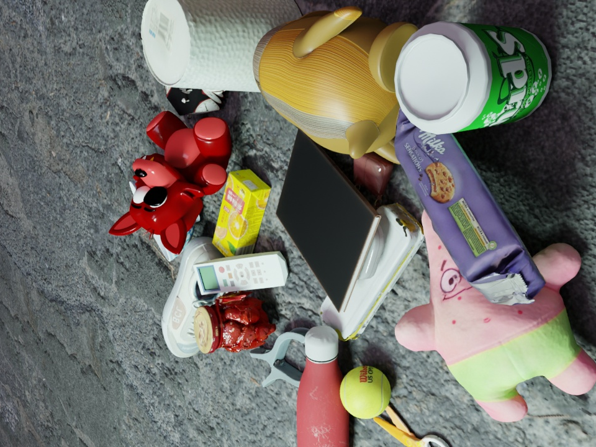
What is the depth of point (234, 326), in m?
0.808
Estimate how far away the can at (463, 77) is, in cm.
49.4
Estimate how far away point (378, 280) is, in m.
0.694
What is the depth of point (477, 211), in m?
0.496
